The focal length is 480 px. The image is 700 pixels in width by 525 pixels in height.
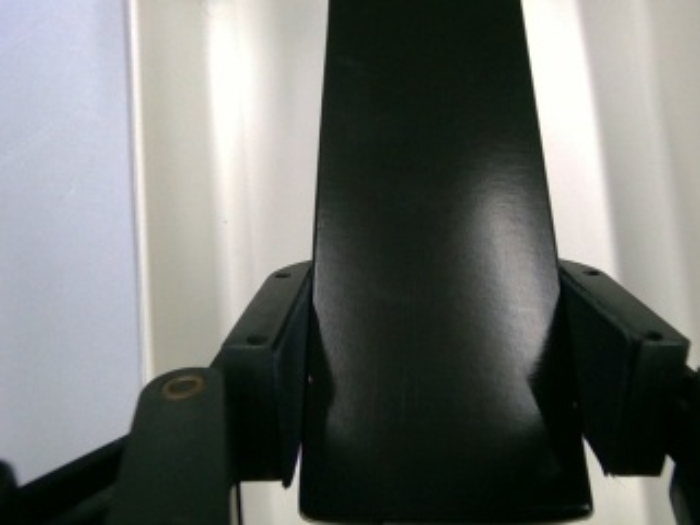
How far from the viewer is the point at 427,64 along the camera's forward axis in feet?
0.36

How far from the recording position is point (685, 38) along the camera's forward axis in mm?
184

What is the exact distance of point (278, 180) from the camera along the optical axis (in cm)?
18.7

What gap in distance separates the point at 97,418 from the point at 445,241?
156 millimetres

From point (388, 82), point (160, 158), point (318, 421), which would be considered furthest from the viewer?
point (160, 158)

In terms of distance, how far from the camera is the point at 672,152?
0.18 m

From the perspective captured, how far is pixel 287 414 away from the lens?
0.08 meters

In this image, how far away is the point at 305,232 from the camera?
186 mm

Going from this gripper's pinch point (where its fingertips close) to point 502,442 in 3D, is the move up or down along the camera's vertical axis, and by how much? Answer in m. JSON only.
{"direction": "down", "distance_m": 0.025}

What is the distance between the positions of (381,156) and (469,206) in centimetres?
2.1

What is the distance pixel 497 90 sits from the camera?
0.345 feet

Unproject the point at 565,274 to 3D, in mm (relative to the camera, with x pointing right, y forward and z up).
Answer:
(42, 89, -2)

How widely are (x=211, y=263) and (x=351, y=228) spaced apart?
0.10 metres

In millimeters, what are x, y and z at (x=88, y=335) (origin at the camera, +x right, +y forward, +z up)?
(-97, 185, -27)

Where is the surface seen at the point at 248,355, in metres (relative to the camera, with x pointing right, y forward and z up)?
(-0.014, 0.070, -0.013)

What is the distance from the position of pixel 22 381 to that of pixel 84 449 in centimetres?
3.4

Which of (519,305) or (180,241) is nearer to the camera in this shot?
(519,305)

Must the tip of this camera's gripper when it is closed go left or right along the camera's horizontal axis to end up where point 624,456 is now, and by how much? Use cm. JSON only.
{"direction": "right", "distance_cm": 2.3}

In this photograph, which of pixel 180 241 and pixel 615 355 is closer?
pixel 615 355

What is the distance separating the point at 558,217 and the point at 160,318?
154 millimetres

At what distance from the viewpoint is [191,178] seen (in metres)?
0.18

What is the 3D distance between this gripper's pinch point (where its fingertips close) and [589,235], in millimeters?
110

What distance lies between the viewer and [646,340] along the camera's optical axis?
0.209ft

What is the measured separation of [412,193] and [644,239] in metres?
0.14

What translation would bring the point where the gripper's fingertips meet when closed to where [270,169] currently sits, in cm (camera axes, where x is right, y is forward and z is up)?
(-5.0, 7.6, 4.2)

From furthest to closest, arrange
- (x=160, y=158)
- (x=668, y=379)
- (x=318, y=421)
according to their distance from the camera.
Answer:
(x=160, y=158), (x=318, y=421), (x=668, y=379)

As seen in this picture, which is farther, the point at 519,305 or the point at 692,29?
the point at 692,29
